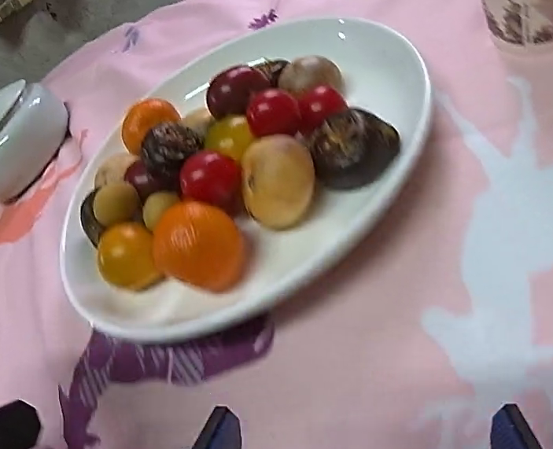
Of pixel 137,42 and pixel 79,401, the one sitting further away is pixel 137,42.
